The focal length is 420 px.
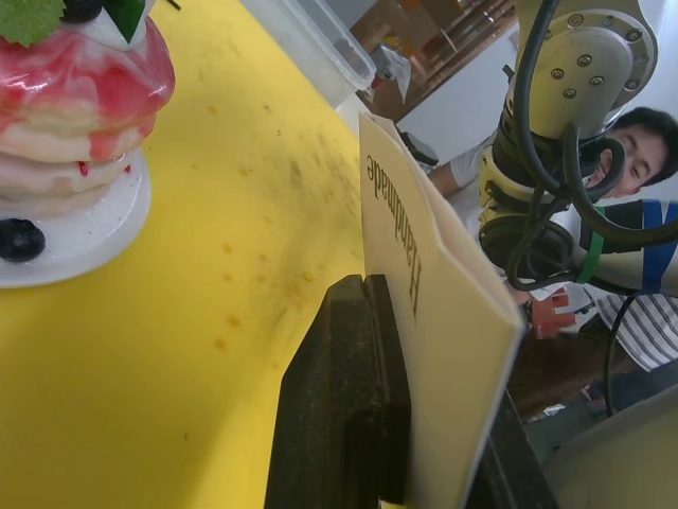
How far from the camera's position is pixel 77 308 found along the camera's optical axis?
5.75 inches

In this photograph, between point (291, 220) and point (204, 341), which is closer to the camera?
point (204, 341)

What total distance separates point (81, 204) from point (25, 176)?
2.5 cm

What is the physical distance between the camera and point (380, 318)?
69mm

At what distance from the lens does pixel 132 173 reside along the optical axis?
0.557 ft

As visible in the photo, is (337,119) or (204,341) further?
(337,119)

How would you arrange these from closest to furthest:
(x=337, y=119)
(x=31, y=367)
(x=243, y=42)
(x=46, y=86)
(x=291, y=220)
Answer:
(x=46, y=86) → (x=31, y=367) → (x=291, y=220) → (x=243, y=42) → (x=337, y=119)

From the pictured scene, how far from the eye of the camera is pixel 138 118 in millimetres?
125

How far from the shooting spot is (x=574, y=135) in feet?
0.675

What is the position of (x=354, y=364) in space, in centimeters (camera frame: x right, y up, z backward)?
(0.2, -1.5, -6.2)

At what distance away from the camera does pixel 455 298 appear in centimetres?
5.9

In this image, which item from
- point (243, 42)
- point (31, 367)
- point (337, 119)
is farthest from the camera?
point (337, 119)

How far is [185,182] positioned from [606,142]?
0.731ft

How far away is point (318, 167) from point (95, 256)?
0.775ft

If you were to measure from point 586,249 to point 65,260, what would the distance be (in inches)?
12.37

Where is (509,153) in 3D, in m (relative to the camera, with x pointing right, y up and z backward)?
(0.099, 0.064, -0.246)

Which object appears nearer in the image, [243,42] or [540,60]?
[540,60]

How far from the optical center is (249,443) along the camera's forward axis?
0.165 meters

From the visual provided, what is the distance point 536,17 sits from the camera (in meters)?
0.177

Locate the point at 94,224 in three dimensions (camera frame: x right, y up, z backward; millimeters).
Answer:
(-86, 13, -146)

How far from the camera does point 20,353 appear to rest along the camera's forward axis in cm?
12.6

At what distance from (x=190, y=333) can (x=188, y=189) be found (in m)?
0.082

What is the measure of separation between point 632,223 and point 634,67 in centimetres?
16.2
